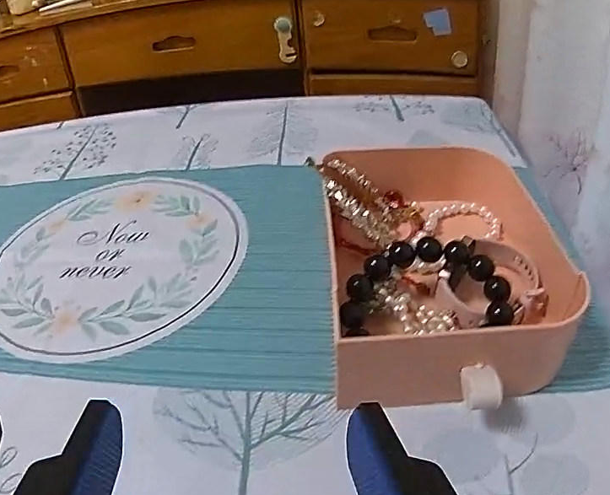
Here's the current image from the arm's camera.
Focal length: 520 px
Answer this for the image: point <84, 305> closer to the camera than point <362, 118>? Answer yes or no.
yes
Out of the wooden desk near <211, 43> and the pink tray near <450, 363>, which one is the farther away?
the wooden desk
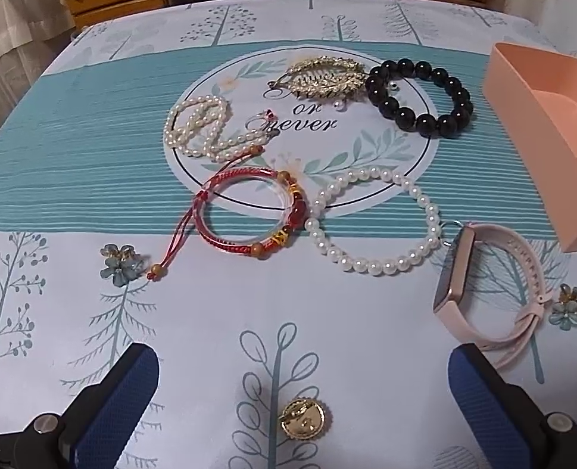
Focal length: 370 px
Answer this for the image: the gold leaf brooch near <324, 77> closer to the camera than point <242, 267>? Answer yes or no.
no
Out of the gold round brooch near <303, 418> and point <163, 109>, which one is the farther away?
point <163, 109>
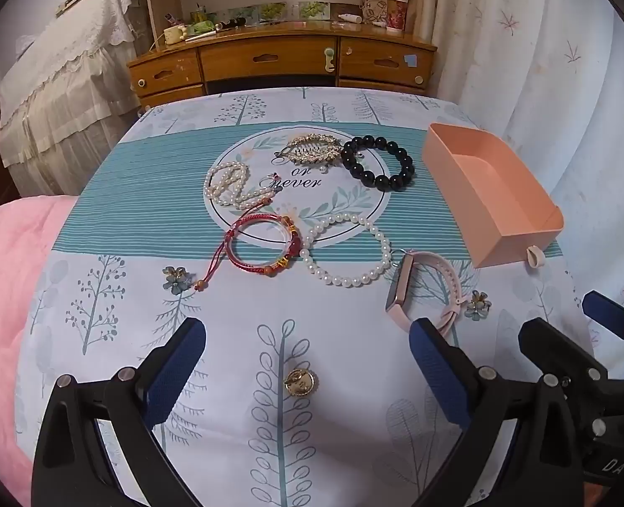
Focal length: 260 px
Answer this for the image: the pink watch near <423, 292> closer to the camera than the gold brooch near <310, 149>? Answer yes or no.
yes
Out of the wooden dresser near <272, 64> and point <307, 385>, which one is the farther away?
the wooden dresser near <272, 64>
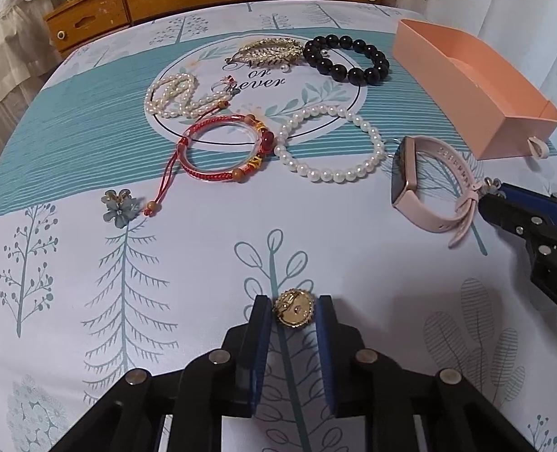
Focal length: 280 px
Answer this for the image: point <69, 309> closer to the camera than the gold leaf brooch near <272, 50>? Answer yes or no.
yes
Out of point <481, 383> and the blue flower clip near <119, 207>, which one is the farther away?
the blue flower clip near <119, 207>
